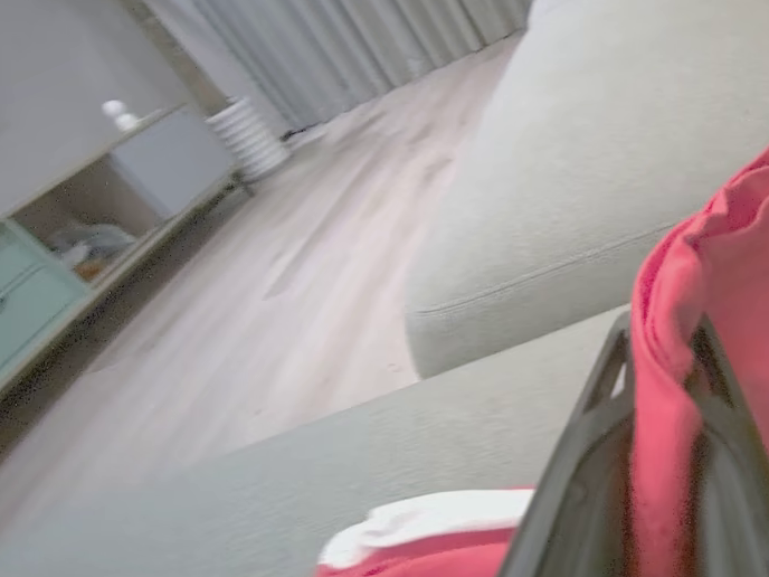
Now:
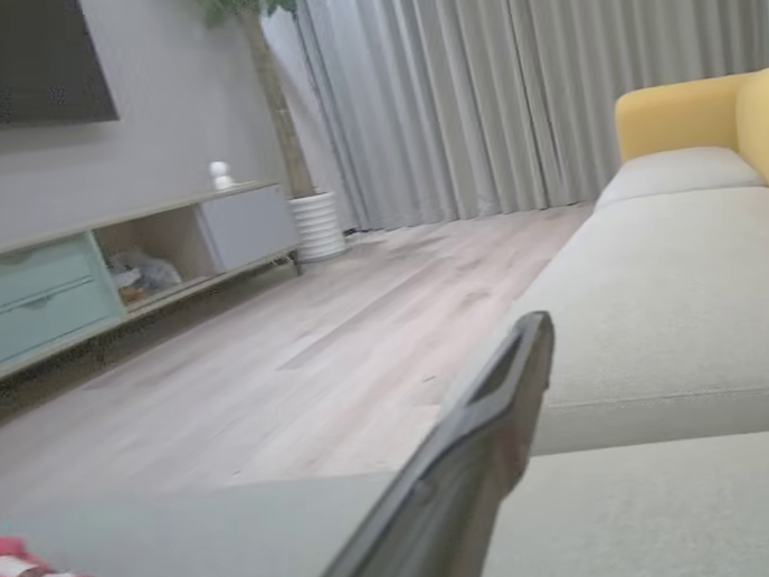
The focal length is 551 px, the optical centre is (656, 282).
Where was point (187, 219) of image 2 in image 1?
[106, 174]
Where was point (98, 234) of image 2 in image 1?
[20, 219]
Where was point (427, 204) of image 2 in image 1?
[354, 80]
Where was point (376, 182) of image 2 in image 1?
[290, 72]
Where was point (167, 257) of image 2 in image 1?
[107, 220]
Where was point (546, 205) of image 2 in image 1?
[481, 44]
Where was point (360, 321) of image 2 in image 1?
[328, 227]
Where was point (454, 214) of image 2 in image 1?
[387, 83]
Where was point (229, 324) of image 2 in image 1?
[202, 267]
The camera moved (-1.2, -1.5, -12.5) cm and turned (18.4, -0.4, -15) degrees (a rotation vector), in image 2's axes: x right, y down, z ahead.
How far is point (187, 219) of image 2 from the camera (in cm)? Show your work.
Same point in image 1: (106, 174)
Lens distortion: too large to triangulate
Estimated depth ≈ 226.6 cm
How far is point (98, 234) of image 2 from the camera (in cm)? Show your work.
Same point in image 1: (20, 219)
Lens distortion: too large to triangulate
Estimated depth ≈ 214.6 cm
